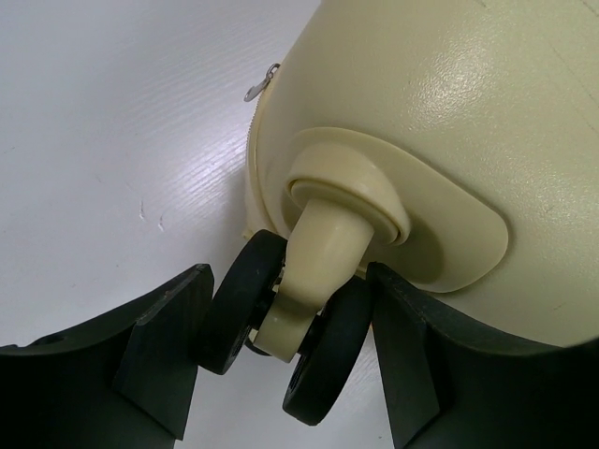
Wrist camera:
<question>Estimate the distance that separates the twin black caster wheel seen at (x=241, y=301) and the point at (x=21, y=82). Round it. Reply in plain English.</question>
<answer>28 cm</answer>
<question>The twin black caster wheel seen at (x=241, y=301) — depth? Round it. Reply in plain English.</question>
<answer>Roughly 11 cm.</answer>
<question>The point at (x=177, y=307) or the point at (x=94, y=286), farther from camera? Reply in plain English.</question>
<answer>The farther one is the point at (x=94, y=286).</answer>
